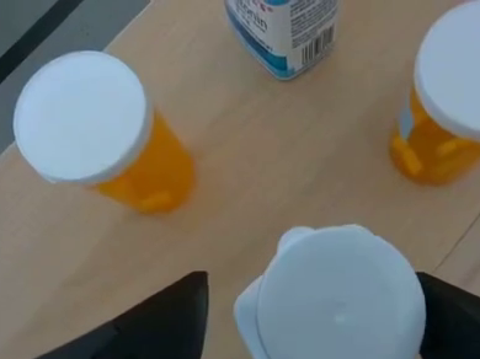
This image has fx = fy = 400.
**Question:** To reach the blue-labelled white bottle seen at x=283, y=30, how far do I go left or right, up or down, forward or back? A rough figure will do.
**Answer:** 1 centimeter to the left, 7 centimeters up and 7 centimeters forward from the fingertips.

